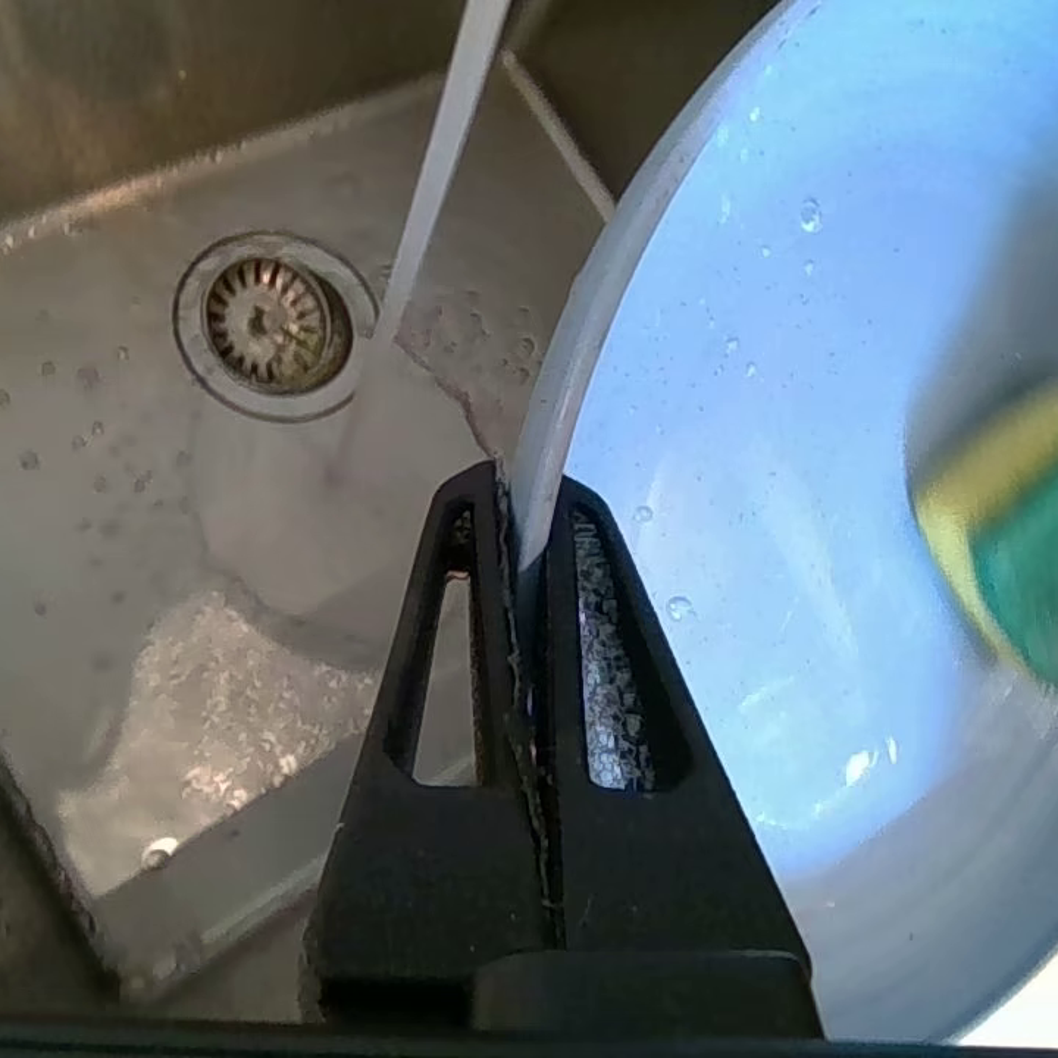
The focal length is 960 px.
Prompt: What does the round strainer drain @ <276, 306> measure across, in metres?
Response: I'd estimate 0.102 metres.

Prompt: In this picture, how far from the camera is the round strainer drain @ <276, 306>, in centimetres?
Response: Its depth is about 55.0 centimetres.

